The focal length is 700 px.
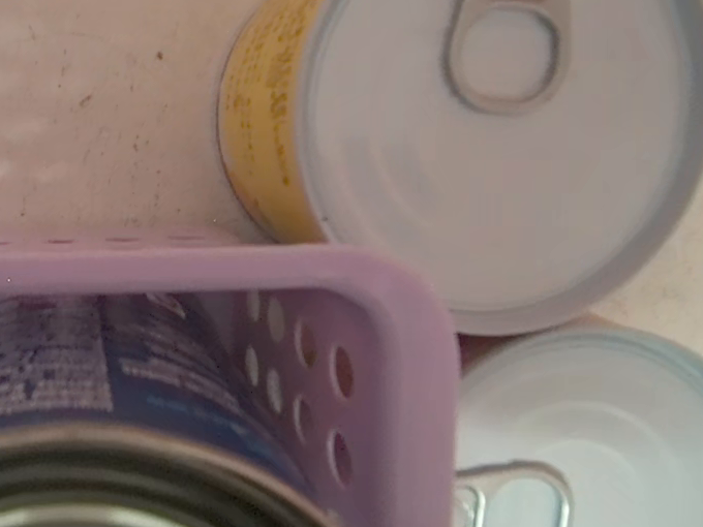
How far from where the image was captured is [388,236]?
0.14m

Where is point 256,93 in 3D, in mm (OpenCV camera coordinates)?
(-19, -32, 145)

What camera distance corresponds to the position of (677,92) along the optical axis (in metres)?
0.15

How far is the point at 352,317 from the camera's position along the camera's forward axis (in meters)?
0.12

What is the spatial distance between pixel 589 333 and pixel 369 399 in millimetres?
53

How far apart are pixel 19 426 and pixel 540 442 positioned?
0.371 feet

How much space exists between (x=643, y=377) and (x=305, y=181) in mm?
74

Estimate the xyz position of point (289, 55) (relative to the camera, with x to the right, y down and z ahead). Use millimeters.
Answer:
(-11, -35, 131)

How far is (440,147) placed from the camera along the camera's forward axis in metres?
0.14

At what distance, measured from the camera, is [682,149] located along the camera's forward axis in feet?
0.51

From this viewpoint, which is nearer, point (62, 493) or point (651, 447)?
point (62, 493)

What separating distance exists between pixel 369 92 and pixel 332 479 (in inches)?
2.49

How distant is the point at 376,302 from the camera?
0.11 metres

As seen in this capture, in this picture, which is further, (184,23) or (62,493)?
(184,23)

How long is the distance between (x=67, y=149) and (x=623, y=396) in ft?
0.41

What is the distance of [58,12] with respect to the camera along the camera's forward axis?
0.16 metres

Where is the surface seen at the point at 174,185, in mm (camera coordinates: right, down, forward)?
(-45, -19, 179)

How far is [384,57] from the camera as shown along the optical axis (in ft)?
0.43

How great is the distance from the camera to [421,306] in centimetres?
11.5

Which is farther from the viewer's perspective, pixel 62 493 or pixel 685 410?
pixel 685 410

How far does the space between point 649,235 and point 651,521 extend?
0.05m
